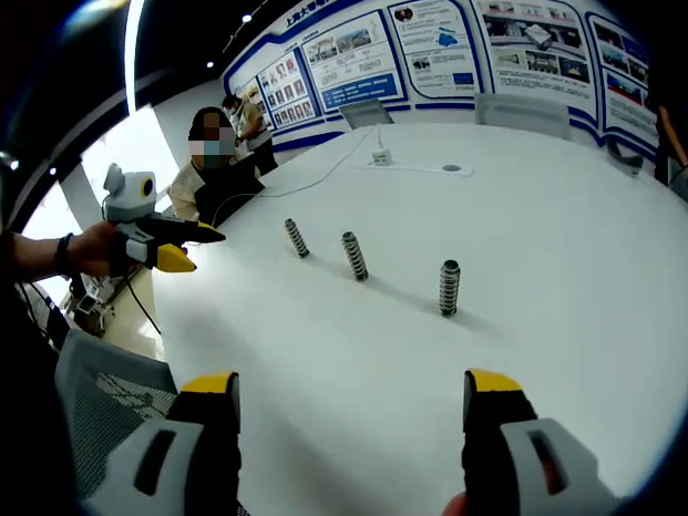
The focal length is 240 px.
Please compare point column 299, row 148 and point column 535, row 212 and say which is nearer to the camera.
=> point column 535, row 212
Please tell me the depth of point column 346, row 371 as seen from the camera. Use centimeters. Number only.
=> 18.0
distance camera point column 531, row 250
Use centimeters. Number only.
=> 21.1
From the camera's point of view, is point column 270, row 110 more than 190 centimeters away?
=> yes
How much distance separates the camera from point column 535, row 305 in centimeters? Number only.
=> 16.3
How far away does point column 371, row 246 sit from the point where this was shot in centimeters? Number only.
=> 30.2
